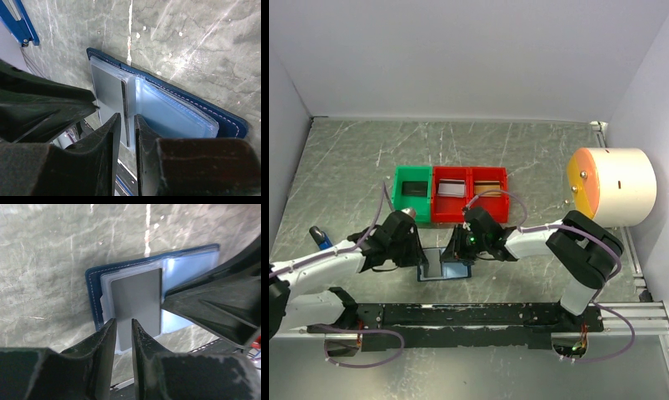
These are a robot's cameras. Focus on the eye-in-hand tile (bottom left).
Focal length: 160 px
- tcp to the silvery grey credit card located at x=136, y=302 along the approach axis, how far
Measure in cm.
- 2.3 centimetres.
